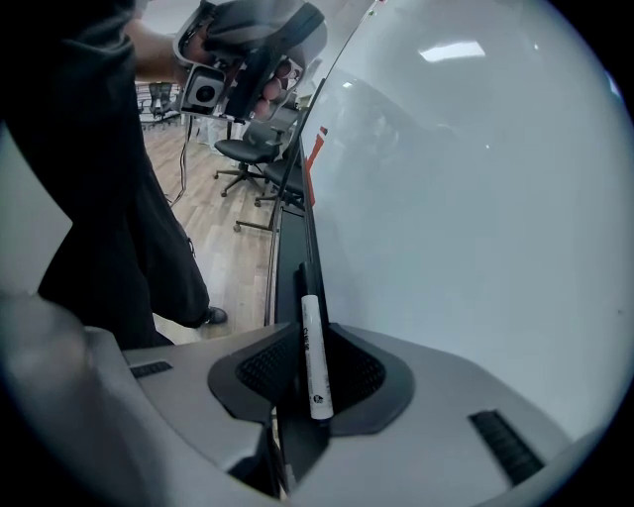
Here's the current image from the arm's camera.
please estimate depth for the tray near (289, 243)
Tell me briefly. I'd say 18.6 cm.
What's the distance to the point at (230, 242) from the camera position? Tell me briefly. The camera is 115.5 cm from the point at (230, 242).
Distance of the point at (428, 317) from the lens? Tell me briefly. Approximately 6.7 cm.
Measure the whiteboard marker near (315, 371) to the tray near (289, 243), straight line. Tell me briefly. approx 14.1 cm
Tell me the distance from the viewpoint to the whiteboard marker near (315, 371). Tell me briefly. Maybe 10.1 cm.
